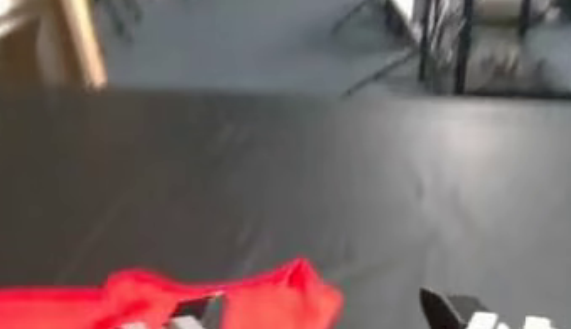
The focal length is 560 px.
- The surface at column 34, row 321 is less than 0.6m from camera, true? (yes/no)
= Yes.
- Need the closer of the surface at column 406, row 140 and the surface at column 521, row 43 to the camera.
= surface at column 406, row 140
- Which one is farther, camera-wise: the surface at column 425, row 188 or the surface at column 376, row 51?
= surface at column 376, row 51
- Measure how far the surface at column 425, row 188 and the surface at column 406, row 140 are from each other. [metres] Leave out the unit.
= 0.08
